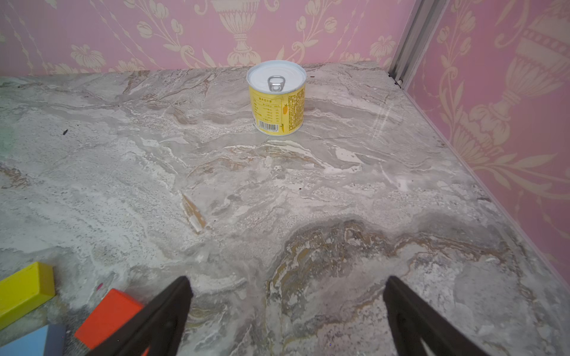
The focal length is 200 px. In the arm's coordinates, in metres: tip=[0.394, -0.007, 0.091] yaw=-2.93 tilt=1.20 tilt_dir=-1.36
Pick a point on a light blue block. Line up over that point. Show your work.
Light blue block: at (48, 346)
Going straight down, the gripper lands at: (284, 318)
Offset right in the picture ≈ -0.153 m
Offset up in the picture ≈ -0.018 m
Picture right, in the arm's axes = (cos(yaw), sin(yaw)) = (cos(-2.93), sin(-2.93)) = (-0.978, -0.210)
Picture up, in the arm's axes = (-sin(yaw), cos(yaw)) = (0.210, -0.978)
Move = offset right * picture right + offset up * picture up = -0.153 * (-0.978, -0.210) + (-0.018) * (0.210, -0.978) = (0.146, 0.050) m
Goal = tip + move = (0.394, -0.007) + (0.146, 0.050) = (0.540, 0.043) m
Distance to move = sqrt(0.146^2 + 0.050^2) = 0.154 m
Lined up before the move (within 0.02 m)? 0.154 >= 0.02, so no
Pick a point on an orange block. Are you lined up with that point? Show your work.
Orange block: at (117, 308)
Going straight down, the gripper lands at: (284, 318)
Offset right in the picture ≈ -0.118 m
Offset up in the picture ≈ 0.001 m
Picture right, in the arm's axes = (cos(yaw), sin(yaw)) = (cos(-2.93), sin(-2.93)) = (-0.978, -0.210)
Picture up, in the arm's axes = (-sin(yaw), cos(yaw)) = (0.210, -0.978)
Move = offset right * picture right + offset up * picture up = -0.118 * (-0.978, -0.210) + 0.001 * (0.210, -0.978) = (0.116, 0.024) m
Goal = tip + move = (0.394, -0.007) + (0.116, 0.024) = (0.510, 0.017) m
Distance to move = sqrt(0.116^2 + 0.024^2) = 0.118 m
Lined up (within 0.02 m)? 0.118 >= 0.02, so no
